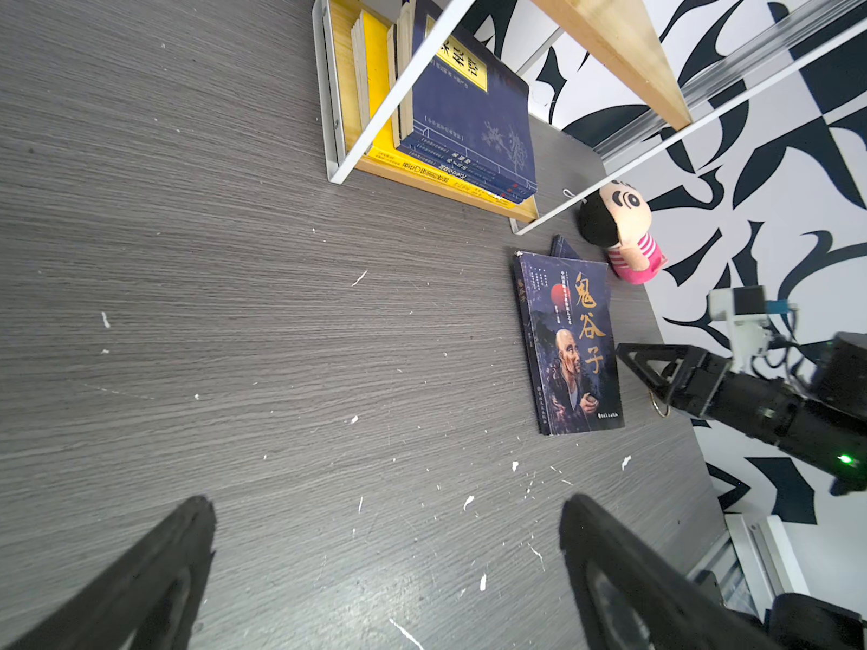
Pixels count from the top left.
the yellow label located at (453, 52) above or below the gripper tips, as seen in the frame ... Above
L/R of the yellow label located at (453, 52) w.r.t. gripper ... Right
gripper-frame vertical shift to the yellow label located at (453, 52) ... 14cm up
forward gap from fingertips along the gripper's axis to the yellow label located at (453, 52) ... 37cm
